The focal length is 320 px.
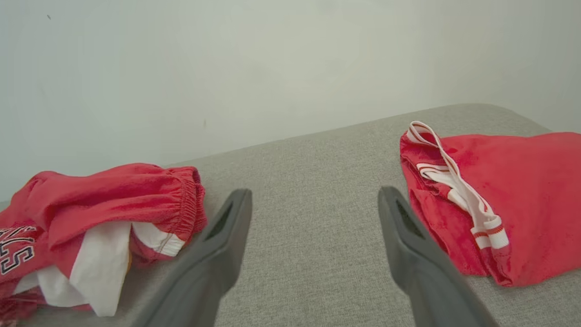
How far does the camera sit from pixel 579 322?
15.8 centimetres

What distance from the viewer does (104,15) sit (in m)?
0.583

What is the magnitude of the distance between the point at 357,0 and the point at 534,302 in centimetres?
53.6

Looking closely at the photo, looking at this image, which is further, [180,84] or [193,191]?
[180,84]

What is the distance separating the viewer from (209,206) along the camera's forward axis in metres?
0.345

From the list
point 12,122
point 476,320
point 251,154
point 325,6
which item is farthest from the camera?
point 12,122

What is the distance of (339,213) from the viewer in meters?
0.285

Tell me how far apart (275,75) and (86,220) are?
0.453 metres

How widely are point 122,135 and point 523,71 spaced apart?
0.814 m

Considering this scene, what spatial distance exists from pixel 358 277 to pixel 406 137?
0.530 feet

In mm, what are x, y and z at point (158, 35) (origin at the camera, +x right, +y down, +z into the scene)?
(-229, -222, 595)

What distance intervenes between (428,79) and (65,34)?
2.171 ft

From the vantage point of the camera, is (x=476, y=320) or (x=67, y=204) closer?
(x=476, y=320)

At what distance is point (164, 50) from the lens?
605 millimetres

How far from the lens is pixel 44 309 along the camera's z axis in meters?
0.269

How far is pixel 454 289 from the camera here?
0.225ft

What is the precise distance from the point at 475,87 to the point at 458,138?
39.8cm

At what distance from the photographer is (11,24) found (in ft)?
1.939

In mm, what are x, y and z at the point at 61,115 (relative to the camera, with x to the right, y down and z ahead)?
(-439, -90, 657)

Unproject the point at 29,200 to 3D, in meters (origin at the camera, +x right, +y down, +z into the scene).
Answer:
(-0.194, 0.028, 0.251)

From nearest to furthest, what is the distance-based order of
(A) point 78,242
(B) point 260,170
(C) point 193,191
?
(A) point 78,242 → (C) point 193,191 → (B) point 260,170

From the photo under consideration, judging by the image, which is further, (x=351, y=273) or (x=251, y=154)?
(x=251, y=154)

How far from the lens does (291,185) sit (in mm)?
346
